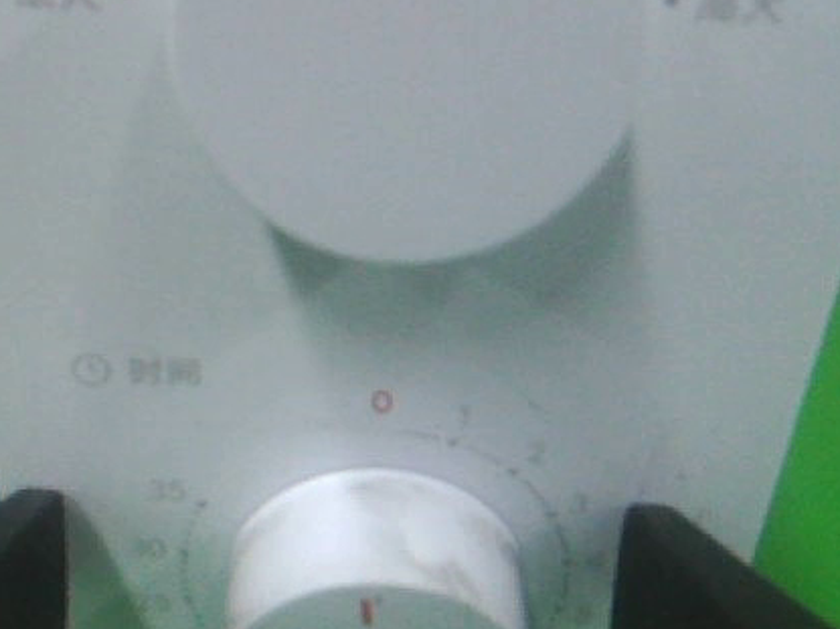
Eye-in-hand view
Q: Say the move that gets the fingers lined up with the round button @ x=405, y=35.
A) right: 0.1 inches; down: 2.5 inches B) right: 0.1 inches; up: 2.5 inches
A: B) right: 0.1 inches; up: 2.5 inches
